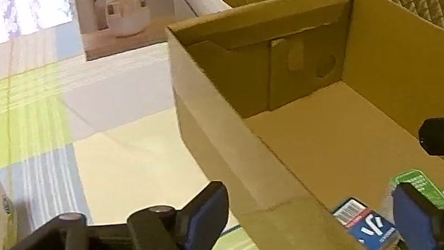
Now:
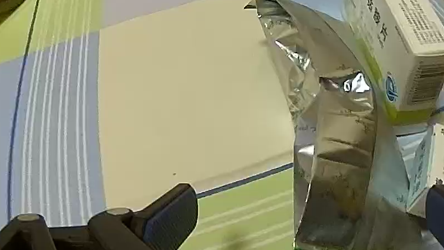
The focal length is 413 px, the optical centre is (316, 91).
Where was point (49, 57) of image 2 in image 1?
out of view
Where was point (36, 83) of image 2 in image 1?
out of view
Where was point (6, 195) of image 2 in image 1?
out of view
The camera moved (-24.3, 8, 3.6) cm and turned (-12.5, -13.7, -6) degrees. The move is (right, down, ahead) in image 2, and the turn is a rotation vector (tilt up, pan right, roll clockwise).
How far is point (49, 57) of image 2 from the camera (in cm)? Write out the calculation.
In image 1: out of view, so can't triangulate
Depth ≈ 28.2 cm
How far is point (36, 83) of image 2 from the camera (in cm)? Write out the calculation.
In image 1: out of view, so can't triangulate
Depth ≈ 26.4 cm
